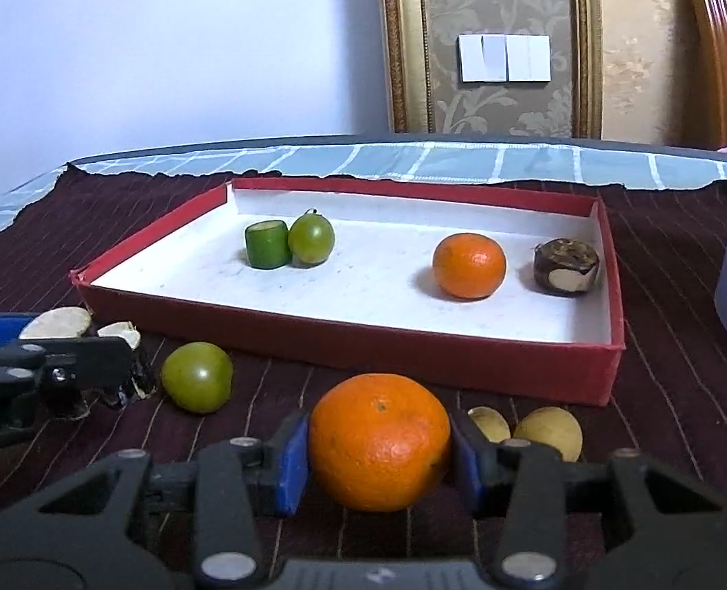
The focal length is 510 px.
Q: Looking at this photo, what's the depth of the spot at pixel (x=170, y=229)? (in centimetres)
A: 38.7cm
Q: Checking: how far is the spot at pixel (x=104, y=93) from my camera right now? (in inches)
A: 38.7in
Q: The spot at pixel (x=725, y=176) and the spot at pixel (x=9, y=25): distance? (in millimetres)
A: 1433mm
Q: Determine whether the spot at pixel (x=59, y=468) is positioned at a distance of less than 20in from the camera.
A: Yep
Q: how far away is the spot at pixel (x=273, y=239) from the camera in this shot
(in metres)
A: 0.351m
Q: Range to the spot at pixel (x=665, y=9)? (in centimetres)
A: 81.8cm
